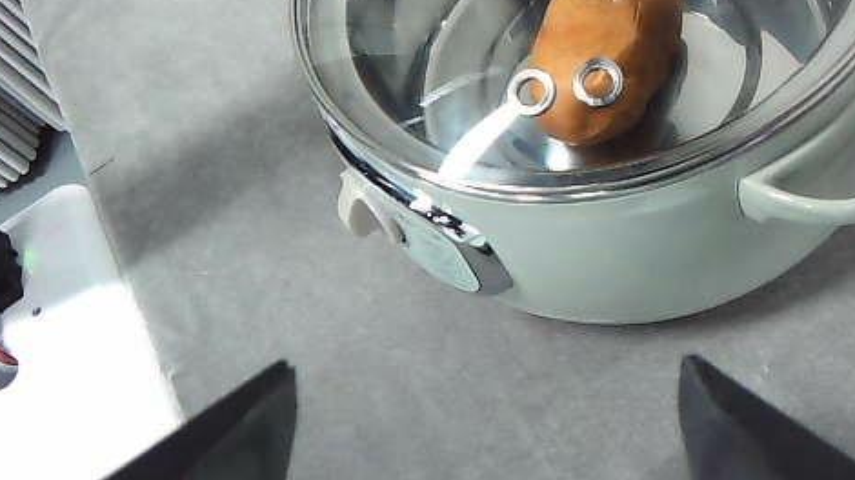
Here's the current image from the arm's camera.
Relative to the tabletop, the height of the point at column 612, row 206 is 5 inches.
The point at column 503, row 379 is 0 inches above the tabletop.
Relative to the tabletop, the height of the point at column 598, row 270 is 3 inches.
